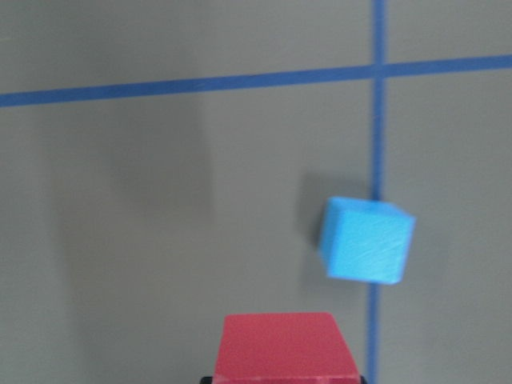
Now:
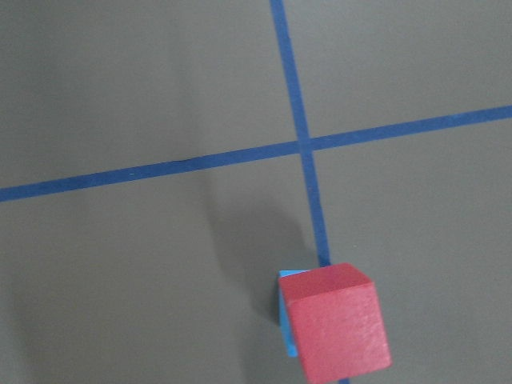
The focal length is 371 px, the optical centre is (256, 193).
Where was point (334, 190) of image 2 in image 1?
[402, 118]
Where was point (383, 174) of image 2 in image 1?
[452, 108]
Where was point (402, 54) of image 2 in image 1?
out of view
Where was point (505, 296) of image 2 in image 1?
out of view
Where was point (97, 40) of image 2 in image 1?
out of view
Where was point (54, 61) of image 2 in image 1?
out of view
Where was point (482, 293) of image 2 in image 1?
out of view
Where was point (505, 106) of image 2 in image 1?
out of view
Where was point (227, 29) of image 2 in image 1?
out of view
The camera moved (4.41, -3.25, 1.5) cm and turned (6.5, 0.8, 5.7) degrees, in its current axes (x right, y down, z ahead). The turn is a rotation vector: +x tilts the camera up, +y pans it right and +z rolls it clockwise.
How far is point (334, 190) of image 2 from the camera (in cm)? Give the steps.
Same point in image 1: (402, 118)
Lens distortion: small
Without the rotation = (402, 118) rotated by (-6.5, -0.8, -5.7) degrees = (388, 148)
Parallax in x = 388 − 334 = 54 px
Pixels from centre = 388 − 256 = 132 px
Depth = (focal length × move right − pixels from centre × move ahead) / parallax = (371 × 4.41 − 132 × 1.5) / 54 = (1636.11 − 198) / 54 = 1438.11 / 54 = 26.6 cm
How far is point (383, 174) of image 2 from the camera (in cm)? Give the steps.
Same point in image 1: (452, 108)
Lens distortion: small
Without the rotation = (452, 108) rotated by (-6.5, -0.8, -5.7) degrees = (434, 134)
Parallax in x = 434 − 383 = 51 px
Pixels from centre = 434 − 256 = 178 px
Depth = (focal length × move right − pixels from centre × move ahead) / parallax = (371 × 4.41 − 178 × 1.5) / 51 = (1636.11 − 267) / 51 = 1369.11 / 51 = 26.8 cm
